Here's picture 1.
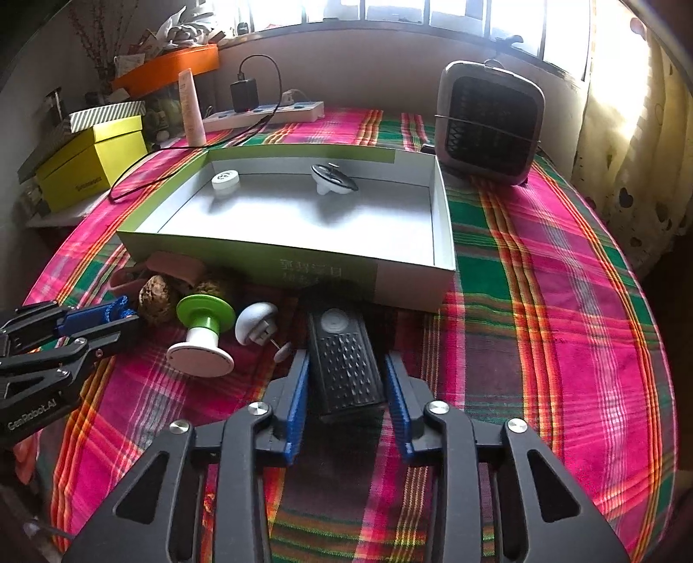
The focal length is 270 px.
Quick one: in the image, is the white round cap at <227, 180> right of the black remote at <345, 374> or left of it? left
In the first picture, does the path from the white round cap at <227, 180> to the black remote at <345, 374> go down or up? down
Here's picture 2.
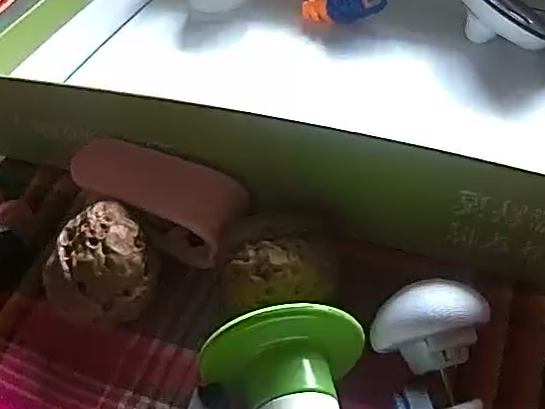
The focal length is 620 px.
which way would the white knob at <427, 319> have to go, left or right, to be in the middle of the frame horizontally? left
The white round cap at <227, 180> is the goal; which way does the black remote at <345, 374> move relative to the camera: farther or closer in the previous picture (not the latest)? farther
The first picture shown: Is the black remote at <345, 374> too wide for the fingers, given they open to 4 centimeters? nope
